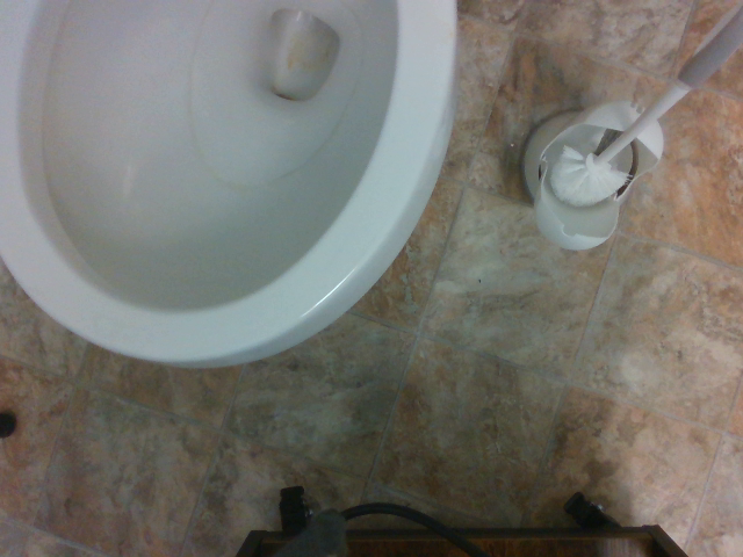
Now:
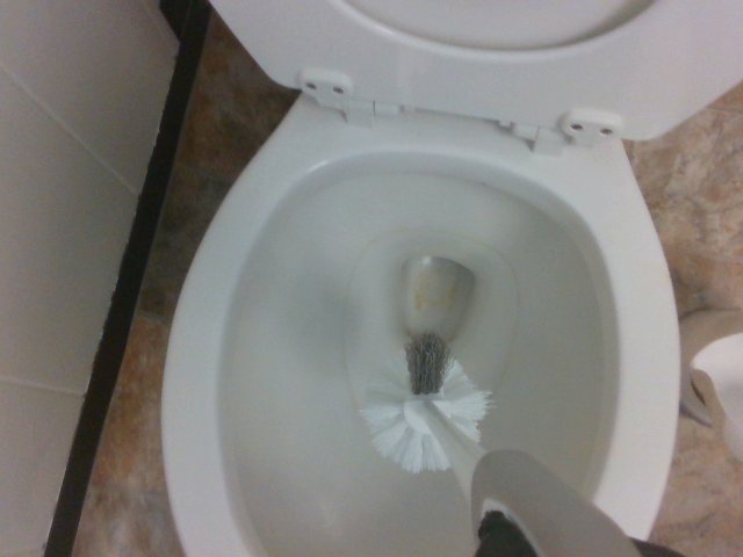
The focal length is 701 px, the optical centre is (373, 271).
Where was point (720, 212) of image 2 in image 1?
[618, 16]
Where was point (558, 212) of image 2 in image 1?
out of view
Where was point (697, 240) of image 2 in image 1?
[588, 41]
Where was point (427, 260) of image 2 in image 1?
[300, 16]
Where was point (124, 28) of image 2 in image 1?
out of view
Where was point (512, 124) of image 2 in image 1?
out of view
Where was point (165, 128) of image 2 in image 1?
out of view
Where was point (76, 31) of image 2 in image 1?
out of view
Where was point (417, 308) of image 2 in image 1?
[289, 66]
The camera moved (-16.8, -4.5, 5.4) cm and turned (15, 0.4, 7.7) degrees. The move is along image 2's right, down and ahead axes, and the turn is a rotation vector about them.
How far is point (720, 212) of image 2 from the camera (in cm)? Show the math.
Same point in image 1: (618, 16)
Lens distortion: small
With the camera's turn undone = (618, 16) rotated by (-15, -0.4, -7.7) degrees = (575, 182)
Disparity in x = 575 - 720 = -145 px
Pixels from centre = 575 - 373 = 202 px
Depth = (focal length * move right - pixels from centre * move ahead) / disparity = (701 * (-16.8) - 202 * 5.4) / (-145) = (-11776.8 - 1090.8) / (-145) = -12867.6 / (-145) = 88.7 cm
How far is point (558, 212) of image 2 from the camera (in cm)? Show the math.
Same point in image 1: out of view, so can't triangulate
Depth ≈ 54.0 cm
